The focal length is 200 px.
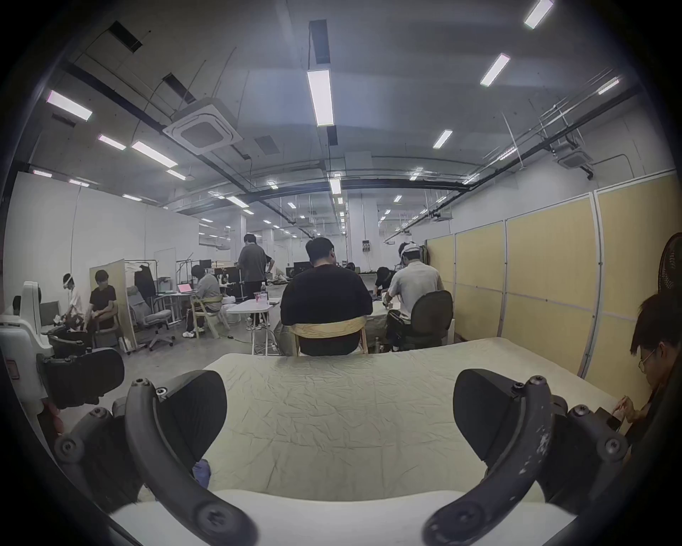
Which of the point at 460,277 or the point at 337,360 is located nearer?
the point at 337,360

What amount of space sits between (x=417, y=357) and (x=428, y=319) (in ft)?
2.00

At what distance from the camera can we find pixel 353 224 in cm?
616.3

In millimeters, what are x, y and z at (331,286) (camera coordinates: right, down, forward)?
(-63, 83, 1271)

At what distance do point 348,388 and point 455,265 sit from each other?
198.7 cm

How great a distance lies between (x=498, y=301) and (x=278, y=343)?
228.9cm

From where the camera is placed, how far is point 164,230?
172.45 inches

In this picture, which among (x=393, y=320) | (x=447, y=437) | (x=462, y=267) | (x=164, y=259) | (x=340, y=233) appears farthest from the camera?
(x=340, y=233)

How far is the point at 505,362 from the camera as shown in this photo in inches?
31.72

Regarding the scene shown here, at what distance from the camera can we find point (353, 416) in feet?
2.15

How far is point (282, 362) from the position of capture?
1.16m

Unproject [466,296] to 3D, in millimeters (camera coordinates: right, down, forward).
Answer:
(1386, 255, 1947)

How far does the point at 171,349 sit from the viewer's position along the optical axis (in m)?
2.17

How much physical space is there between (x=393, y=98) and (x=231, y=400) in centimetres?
377.2

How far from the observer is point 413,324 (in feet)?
5.28

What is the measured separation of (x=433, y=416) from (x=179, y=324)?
4.04 metres

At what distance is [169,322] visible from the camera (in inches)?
114.56

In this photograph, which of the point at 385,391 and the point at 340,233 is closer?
the point at 385,391

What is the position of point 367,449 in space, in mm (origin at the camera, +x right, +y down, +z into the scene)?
(83, 558, 479)

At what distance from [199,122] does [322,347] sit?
3406 mm

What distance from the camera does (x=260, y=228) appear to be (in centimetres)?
657.7

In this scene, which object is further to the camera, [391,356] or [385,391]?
[391,356]

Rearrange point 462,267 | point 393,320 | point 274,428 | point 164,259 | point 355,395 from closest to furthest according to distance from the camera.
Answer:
point 274,428
point 355,395
point 393,320
point 462,267
point 164,259
